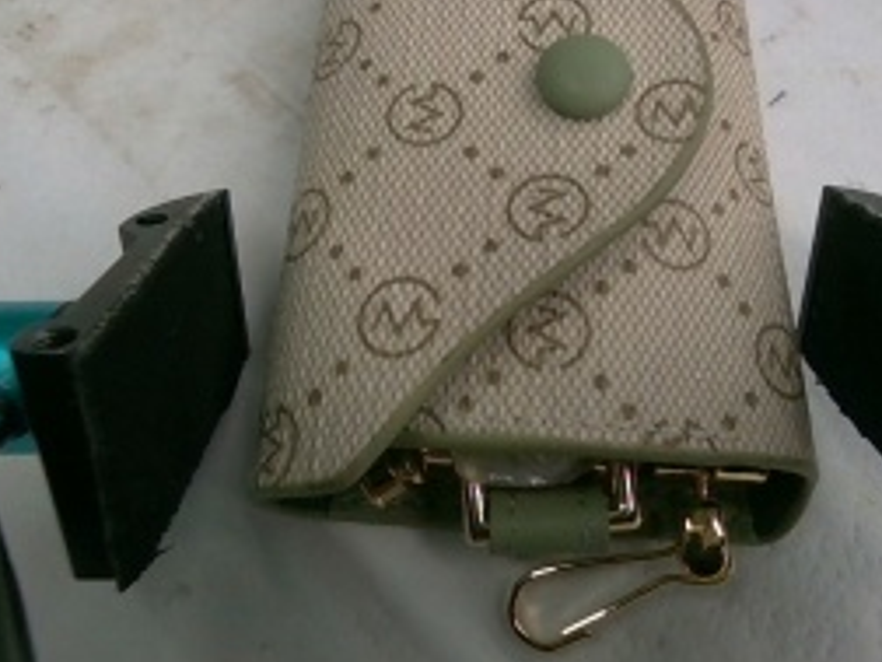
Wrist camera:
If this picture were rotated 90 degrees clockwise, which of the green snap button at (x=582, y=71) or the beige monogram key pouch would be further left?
the beige monogram key pouch
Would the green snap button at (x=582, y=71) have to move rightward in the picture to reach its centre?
no
